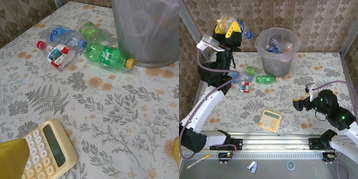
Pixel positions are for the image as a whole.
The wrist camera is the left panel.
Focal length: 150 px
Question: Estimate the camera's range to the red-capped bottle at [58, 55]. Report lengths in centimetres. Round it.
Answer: I'd estimate 49 centimetres.

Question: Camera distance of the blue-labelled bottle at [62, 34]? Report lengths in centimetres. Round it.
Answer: Its depth is about 55 centimetres.

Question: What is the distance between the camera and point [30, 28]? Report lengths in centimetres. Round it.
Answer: I'd estimate 73 centimetres.

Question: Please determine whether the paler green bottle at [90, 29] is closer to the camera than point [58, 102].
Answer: No.

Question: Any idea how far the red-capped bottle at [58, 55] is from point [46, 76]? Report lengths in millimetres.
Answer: My estimate is 80 millimetres.

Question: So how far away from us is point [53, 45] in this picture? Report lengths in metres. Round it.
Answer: It's roughly 0.53 metres from the lens.

